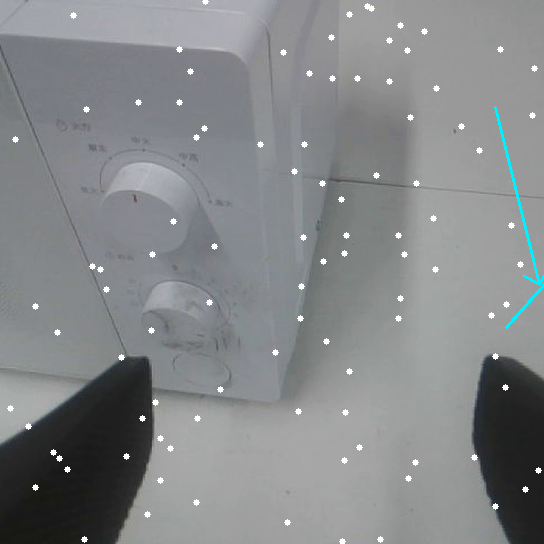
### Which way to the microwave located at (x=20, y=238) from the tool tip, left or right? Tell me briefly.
Left, judging by the image.

